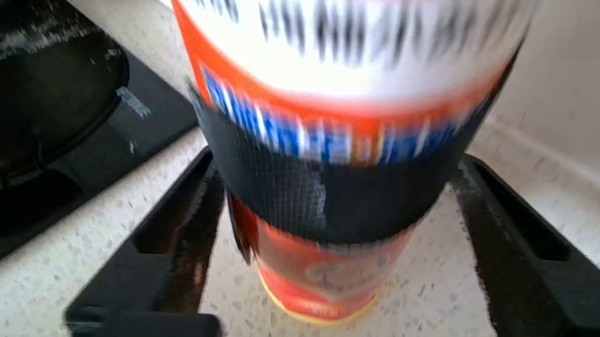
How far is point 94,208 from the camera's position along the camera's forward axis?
182 millimetres

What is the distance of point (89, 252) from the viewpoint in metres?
0.168

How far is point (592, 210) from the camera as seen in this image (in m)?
0.136

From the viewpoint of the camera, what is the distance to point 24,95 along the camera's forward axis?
22.4 cm

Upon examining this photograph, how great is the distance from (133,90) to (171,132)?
0.047 meters

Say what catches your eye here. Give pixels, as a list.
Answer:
- detergent bottle (340, 130)

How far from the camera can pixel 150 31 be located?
0.901 ft

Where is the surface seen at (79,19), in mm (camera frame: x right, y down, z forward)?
(-169, -115, 276)

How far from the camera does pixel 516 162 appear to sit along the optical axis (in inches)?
5.77

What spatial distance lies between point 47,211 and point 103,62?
0.384 ft

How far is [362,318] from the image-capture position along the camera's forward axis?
15.4 centimetres

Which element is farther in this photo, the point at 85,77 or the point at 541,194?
the point at 85,77

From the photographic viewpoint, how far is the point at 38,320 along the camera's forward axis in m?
0.150

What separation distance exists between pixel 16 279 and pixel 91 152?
0.071 meters

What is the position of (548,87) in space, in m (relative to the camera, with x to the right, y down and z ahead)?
(0.087, -0.028, 0.122)

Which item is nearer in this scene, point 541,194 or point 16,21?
point 541,194

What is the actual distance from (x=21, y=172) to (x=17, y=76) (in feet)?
0.281

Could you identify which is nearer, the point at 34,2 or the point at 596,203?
the point at 596,203
